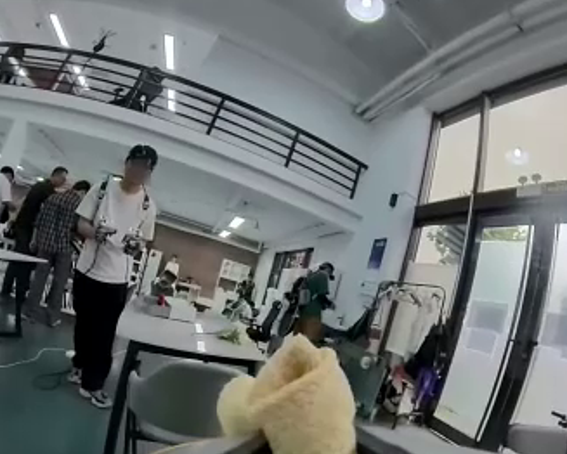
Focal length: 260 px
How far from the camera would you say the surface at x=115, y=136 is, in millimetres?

3298 millimetres

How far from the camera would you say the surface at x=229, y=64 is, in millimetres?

4332 millimetres

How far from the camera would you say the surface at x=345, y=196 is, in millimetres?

4480 millimetres

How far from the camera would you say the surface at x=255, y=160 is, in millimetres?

3888 millimetres

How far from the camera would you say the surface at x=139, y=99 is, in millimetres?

3692 millimetres

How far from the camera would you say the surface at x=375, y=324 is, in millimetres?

3088 millimetres

